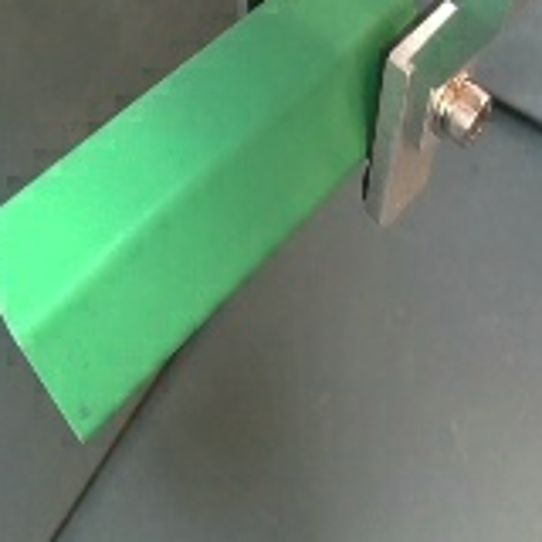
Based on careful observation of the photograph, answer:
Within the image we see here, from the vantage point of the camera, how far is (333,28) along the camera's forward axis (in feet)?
0.439

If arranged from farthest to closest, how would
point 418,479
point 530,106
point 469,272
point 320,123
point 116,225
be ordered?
1. point 530,106
2. point 469,272
3. point 418,479
4. point 320,123
5. point 116,225

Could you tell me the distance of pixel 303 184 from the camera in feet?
0.445

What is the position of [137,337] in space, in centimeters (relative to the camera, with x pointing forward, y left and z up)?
(12.0, 3.0, -1.1)

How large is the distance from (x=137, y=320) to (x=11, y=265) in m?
0.026

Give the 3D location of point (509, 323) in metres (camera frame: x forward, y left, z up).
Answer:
(0.283, -0.130, -0.021)

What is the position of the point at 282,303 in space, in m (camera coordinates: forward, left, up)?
(0.288, -0.007, -0.013)

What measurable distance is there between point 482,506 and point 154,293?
19.3cm

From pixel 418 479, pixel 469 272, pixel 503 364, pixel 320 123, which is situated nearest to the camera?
pixel 320 123

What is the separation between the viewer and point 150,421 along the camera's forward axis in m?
0.262

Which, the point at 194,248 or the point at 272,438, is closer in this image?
the point at 194,248

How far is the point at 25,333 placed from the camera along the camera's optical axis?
10.5 cm

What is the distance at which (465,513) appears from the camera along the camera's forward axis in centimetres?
24.3

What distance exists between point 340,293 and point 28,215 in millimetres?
200

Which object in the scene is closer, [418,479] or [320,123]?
[320,123]

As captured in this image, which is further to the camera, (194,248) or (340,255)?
(340,255)

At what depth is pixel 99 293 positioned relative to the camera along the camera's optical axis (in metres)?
0.110

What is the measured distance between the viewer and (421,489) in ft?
0.813

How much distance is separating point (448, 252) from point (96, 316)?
23.6 cm

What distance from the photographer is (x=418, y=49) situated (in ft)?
0.380

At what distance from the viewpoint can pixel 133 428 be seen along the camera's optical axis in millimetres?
260

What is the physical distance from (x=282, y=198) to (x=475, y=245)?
0.207m
